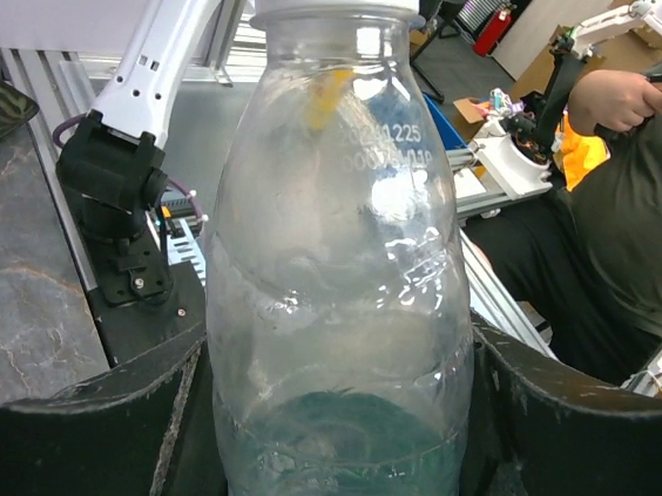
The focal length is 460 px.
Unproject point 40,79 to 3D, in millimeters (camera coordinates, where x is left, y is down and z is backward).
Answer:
(383, -223, -612)

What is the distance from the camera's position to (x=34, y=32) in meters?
0.62

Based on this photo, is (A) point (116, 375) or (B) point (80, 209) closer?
(A) point (116, 375)

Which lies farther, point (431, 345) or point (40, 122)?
point (40, 122)

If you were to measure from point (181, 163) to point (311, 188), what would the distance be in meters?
0.60

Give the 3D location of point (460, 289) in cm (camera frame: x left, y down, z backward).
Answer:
(-2.6, 0.8, -9.0)

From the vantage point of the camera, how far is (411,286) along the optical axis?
80mm

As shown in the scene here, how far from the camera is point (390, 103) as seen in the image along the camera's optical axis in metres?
0.08

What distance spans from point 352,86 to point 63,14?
2.327ft

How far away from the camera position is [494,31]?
3621mm

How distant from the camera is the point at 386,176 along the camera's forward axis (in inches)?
3.09

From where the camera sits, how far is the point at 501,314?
29.06 inches

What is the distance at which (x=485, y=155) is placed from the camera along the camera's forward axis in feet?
3.03

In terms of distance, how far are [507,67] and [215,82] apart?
3521 millimetres

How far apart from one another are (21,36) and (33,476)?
0.75 meters

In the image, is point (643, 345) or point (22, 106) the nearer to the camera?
point (22, 106)

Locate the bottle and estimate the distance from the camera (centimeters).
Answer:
[337, 246], 7.7 centimeters

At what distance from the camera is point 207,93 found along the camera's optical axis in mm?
739
